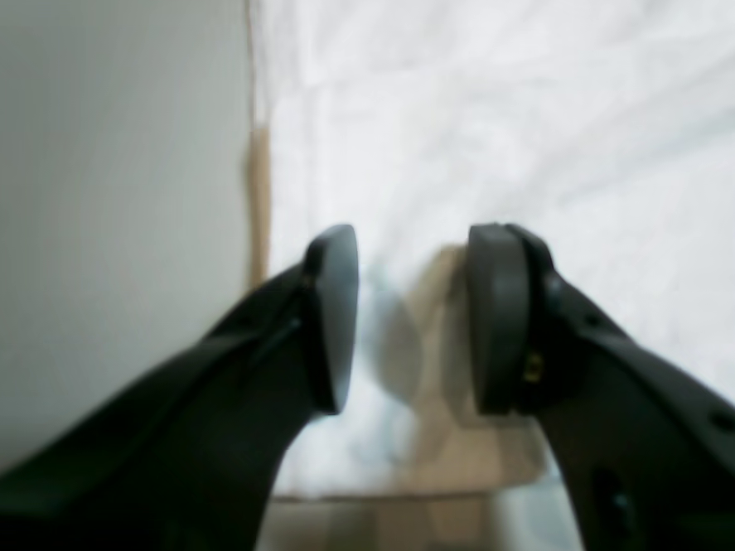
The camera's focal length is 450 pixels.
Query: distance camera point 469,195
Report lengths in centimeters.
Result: 13.8 cm.
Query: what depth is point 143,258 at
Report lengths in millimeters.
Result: Approximately 150 mm.
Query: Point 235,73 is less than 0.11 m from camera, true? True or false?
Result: false
